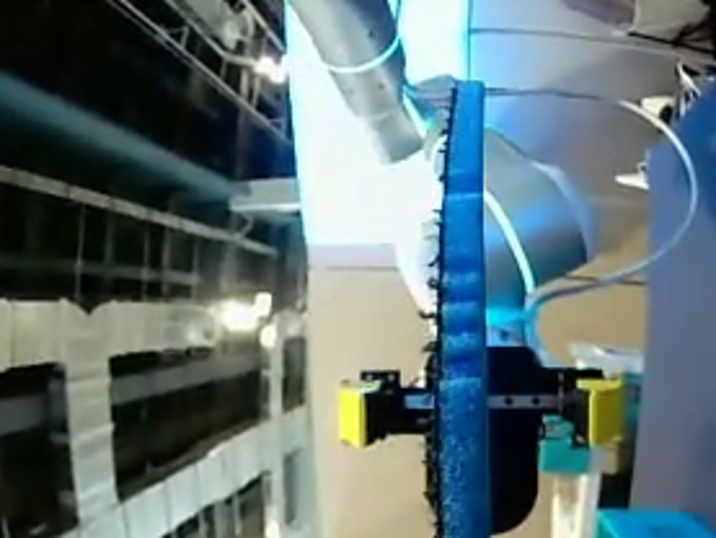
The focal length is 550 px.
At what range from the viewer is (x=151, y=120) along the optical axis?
545.0 centimetres

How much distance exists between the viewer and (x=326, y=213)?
223.7 centimetres

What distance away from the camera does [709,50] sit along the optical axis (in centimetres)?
178.4

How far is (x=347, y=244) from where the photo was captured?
2.452 m

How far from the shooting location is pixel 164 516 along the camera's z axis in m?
5.243

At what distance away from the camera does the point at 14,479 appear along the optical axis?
3764 mm

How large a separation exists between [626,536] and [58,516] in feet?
16.666

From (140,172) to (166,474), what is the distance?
319.5cm

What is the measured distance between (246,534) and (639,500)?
6909 mm

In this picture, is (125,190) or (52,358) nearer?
(52,358)

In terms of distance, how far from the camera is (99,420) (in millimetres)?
4702

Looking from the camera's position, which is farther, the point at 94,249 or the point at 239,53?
the point at 239,53

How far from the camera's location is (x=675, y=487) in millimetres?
673

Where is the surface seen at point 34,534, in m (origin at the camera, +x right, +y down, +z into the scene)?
(-2.988, 2.016, 3.803)

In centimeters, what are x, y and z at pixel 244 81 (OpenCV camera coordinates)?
(-155.6, -249.1, 683.0)

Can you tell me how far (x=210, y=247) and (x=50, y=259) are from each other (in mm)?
2373

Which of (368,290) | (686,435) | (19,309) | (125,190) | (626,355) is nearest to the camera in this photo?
(686,435)
